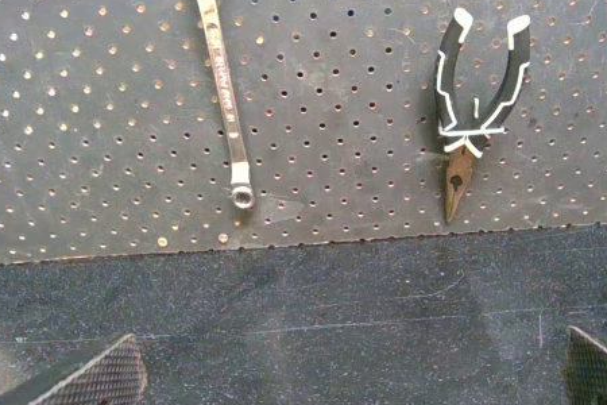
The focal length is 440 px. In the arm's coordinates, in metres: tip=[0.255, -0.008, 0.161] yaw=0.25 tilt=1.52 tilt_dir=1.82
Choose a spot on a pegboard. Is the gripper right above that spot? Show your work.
Pegboard: pixel (73, 149)
Going straight down, the gripper lands: below the image
Offset right in the image ~ -0.224 m
Offset up in the image ~ 0.230 m
Image right, in the arm's axes = (cos(yaw), sin(yaw)) = (cos(0.25), sin(0.25)) = (0.969, 0.247)
Image up, in the arm's axes = (-sin(yaw), cos(yaw)) = (-0.247, 0.969)
Move = offset right * image right + offset up * image up = -0.224 * (0.969, 0.247) + 0.230 * (-0.247, 0.969) = (-0.274, 0.168) m
New position = tip + move = (0.255, -0.008) + (-0.274, 0.168) = (-0.019, 0.160) m
Distance to move = sqrt((-0.274)**2 + 0.168**2) = 0.321 m
Lined up (within 0.02 m)? 0.321 >= 0.02, so no
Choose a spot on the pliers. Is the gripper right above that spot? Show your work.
Pliers: pixel (466, 128)
Going straight down, the gripper lands: below the image
Offset right in the image ~ 0.076 m
Offset up in the image ~ 0.251 m
Image right, in the arm's axes = (cos(yaw), sin(yaw)) = (cos(0.25), sin(0.25)) = (0.969, 0.247)
Image up, in the arm's axes = (-sin(yaw), cos(yaw)) = (-0.247, 0.969)
Move = offset right * image right + offset up * image up = 0.076 * (0.969, 0.247) + 0.251 * (-0.247, 0.969) = (0.012, 0.262) m
New position = tip + move = (0.255, -0.008) + (0.012, 0.262) = (0.267, 0.254) m
Distance to move = sqrt(0.012**2 + 0.262**2) = 0.262 m
Lined up (within 0.02 m)? 0.262 >= 0.02, so no
